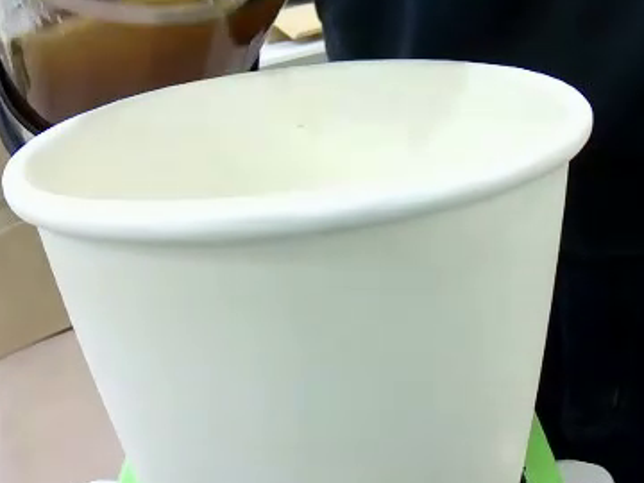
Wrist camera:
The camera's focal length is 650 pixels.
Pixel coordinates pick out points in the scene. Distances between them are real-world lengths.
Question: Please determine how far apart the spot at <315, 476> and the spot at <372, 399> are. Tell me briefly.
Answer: Around 0.6 in, point to point.

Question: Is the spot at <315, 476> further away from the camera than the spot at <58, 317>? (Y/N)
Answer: N

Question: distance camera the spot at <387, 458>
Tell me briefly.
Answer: Close to 3.1 in.

